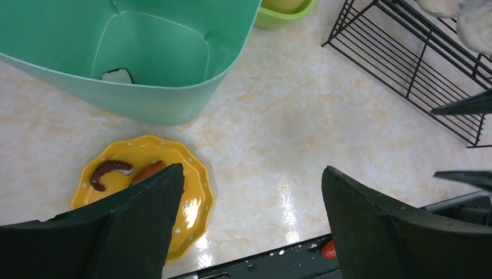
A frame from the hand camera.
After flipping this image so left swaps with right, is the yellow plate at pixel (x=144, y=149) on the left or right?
right

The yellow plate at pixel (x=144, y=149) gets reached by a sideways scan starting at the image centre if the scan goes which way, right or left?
left

